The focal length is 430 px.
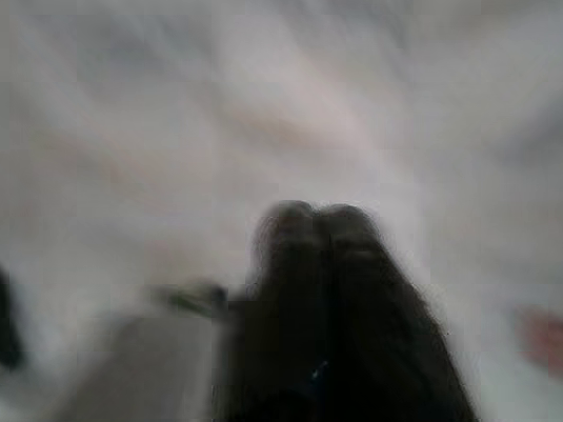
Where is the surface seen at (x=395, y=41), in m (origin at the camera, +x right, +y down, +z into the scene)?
(0.163, -0.244, 0.611)

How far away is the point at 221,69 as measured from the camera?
23.49 inches

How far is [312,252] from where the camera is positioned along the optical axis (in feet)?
0.234

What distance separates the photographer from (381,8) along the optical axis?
1.984 ft

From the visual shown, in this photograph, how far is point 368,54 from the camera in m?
0.607

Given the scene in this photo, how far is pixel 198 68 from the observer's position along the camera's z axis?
0.596m

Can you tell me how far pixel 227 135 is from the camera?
1.993 feet

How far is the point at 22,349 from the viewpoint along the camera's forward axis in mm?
614

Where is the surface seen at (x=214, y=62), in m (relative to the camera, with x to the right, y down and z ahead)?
(-0.096, -0.209, 0.595)

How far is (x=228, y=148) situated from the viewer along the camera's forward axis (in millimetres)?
610

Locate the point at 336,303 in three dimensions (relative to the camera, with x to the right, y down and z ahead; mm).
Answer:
(8, 13, 62)

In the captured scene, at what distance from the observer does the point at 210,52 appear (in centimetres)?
59.4
